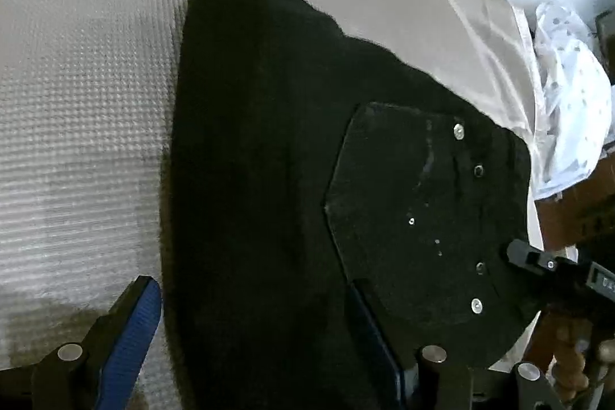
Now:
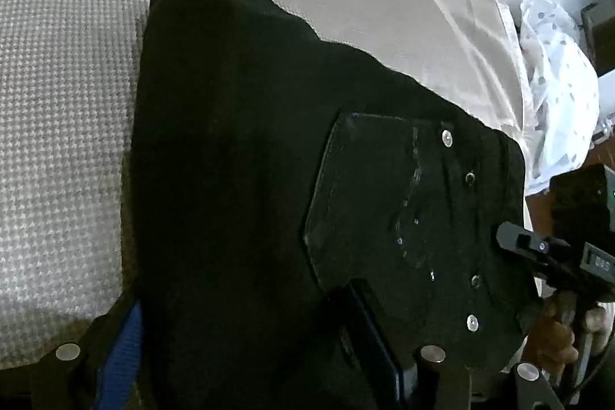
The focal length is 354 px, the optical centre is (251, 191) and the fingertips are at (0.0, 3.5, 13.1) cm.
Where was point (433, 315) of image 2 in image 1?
[442, 297]
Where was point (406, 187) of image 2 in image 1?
[418, 174]
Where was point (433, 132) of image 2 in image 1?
[446, 126]
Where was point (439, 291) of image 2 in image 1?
[444, 276]
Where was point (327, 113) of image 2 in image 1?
[351, 103]
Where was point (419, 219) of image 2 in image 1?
[429, 203]
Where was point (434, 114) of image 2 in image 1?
[447, 109]
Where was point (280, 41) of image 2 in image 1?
[308, 36]
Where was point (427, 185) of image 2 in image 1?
[438, 174]
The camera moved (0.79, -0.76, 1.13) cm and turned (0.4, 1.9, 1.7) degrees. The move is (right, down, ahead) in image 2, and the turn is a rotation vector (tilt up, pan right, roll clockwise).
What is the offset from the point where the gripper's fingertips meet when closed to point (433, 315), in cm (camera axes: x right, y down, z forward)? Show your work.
Same point in image 1: (442, 297)
Lens distortion: too large to triangulate
Depth ≈ 14.8 cm
Right of the camera ≈ 8.9 cm
Down from the camera ≈ 6.1 cm
Offset = (right, down, depth) - fingertips = (8.9, 6.1, 14.8) - (0.0, 3.5, 13.1) = (8.9, 2.6, 1.7) cm
Would the fingertips close on that exact spot? no
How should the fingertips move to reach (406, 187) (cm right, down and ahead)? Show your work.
Same point in image 1: (418, 174)
Lens distortion: too large to triangulate
Depth ≈ 15.7 cm
Right of the camera ≈ 7.4 cm
Down from the camera ≈ -0.2 cm
Offset = (right, down, depth) - fingertips = (7.4, -0.2, 15.7) - (0.0, 3.5, 13.1) = (7.4, -3.7, 2.6) cm
Would the fingertips close on that exact spot? no
